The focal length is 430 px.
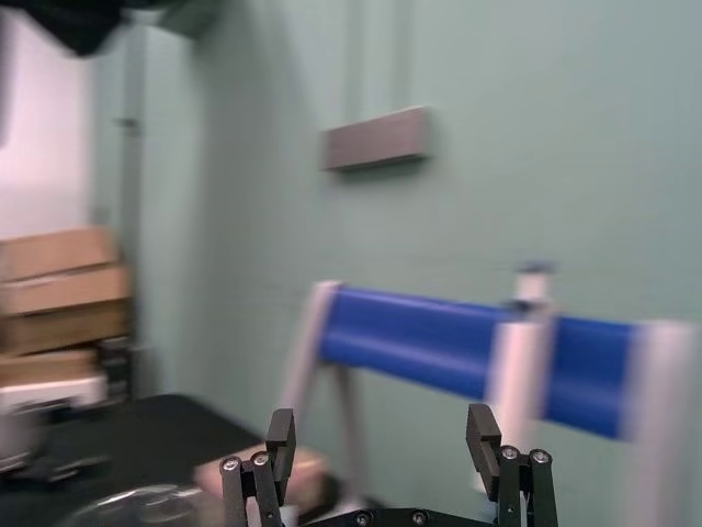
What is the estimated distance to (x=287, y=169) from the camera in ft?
3.60

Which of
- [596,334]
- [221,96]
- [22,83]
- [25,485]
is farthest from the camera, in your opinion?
[22,83]

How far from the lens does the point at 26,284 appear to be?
1544 mm

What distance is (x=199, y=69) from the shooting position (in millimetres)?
1433

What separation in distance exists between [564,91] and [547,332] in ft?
1.66

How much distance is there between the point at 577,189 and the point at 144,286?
1.66 meters

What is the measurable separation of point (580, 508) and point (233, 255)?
3.388 ft

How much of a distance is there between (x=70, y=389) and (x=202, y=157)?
96.7 centimetres

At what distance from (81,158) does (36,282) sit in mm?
1073

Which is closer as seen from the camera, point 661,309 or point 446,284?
point 661,309

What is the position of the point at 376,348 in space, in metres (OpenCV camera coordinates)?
(0.018, 0.066, 0.367)

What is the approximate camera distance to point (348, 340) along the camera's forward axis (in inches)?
15.30

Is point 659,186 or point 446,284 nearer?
point 659,186

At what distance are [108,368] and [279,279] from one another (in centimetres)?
99.0

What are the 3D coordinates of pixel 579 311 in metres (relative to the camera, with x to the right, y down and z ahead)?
(0.323, 0.059, 0.620)

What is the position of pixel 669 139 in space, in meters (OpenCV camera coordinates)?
(0.402, -0.167, 0.547)

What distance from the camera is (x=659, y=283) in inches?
21.77

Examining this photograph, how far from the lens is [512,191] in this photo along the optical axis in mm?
691

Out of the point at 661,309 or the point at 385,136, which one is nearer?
the point at 661,309

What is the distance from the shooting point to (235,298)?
1272 millimetres

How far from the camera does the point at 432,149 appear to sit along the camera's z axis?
796mm

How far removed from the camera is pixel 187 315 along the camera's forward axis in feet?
4.92

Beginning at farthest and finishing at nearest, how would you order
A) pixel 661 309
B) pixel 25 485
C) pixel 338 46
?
pixel 338 46
pixel 661 309
pixel 25 485
